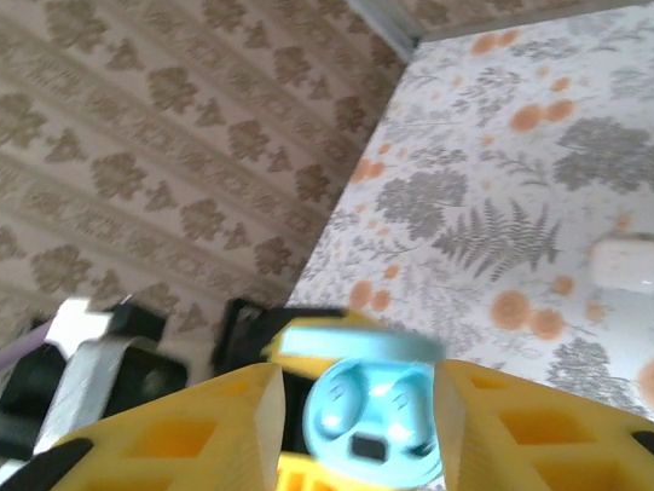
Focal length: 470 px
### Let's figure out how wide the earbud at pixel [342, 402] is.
1.4 centimeters

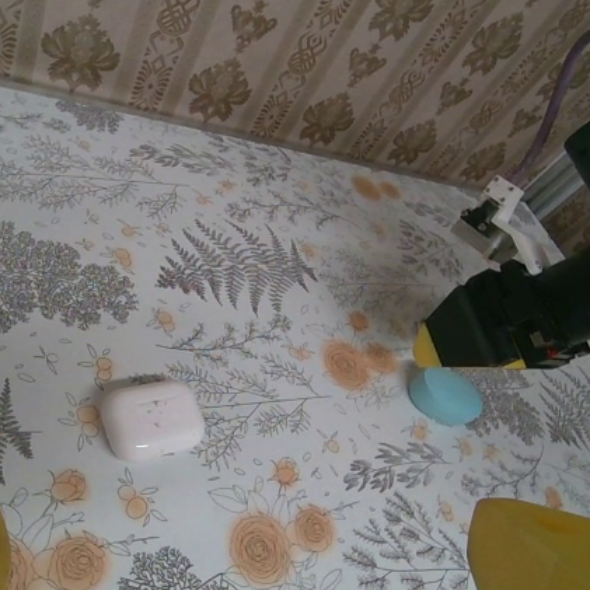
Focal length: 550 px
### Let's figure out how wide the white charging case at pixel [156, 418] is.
5.7 centimeters

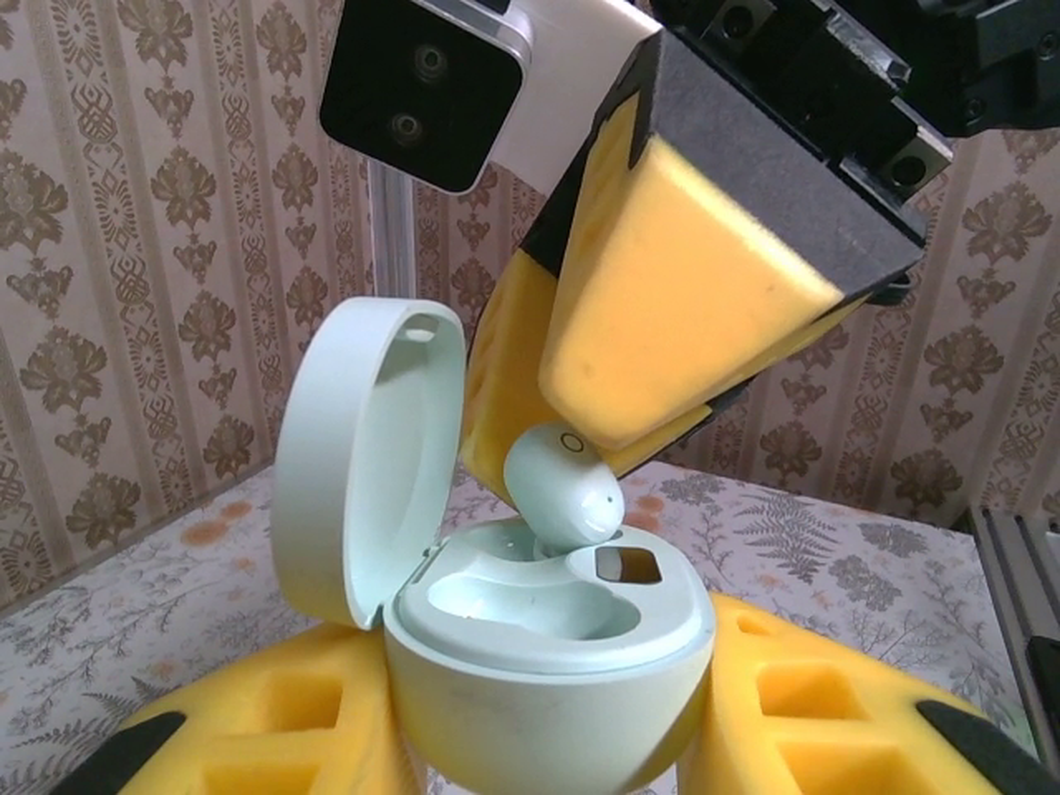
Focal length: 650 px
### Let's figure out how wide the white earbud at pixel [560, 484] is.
1.4 centimeters

